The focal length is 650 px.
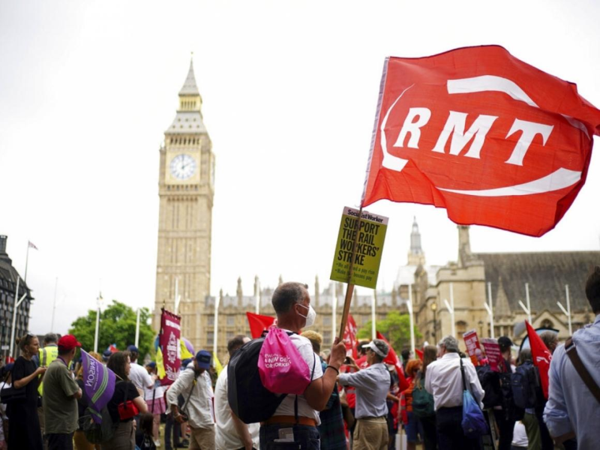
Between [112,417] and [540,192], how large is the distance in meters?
4.70

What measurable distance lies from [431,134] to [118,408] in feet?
13.5

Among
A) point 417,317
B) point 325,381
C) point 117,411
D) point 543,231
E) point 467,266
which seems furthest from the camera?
point 417,317

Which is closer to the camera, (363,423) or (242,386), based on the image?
(242,386)

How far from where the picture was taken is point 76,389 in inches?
278

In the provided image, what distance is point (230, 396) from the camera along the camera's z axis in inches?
155

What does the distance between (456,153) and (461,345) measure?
5409cm

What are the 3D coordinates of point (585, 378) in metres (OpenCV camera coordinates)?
(1.52, 0.82, 3.46)

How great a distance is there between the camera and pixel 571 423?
3637 millimetres

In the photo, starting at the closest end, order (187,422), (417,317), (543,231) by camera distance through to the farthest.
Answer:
(543,231) < (187,422) < (417,317)

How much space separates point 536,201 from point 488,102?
37.8 inches

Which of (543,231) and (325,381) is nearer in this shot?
(325,381)

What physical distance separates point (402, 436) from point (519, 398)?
349cm

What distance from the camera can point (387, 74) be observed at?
5.74 metres

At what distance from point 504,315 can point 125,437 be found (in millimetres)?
52907

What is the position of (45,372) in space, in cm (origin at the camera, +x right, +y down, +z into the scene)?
(-290, 168, 744)

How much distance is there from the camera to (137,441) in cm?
809

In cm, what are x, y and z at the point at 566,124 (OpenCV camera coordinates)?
(229, -86, 561)

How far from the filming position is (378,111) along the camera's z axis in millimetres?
5035

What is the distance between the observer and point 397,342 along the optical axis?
218ft

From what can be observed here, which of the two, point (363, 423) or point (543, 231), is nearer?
point (543, 231)

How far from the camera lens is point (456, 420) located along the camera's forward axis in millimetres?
7410

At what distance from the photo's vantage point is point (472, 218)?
5414 mm
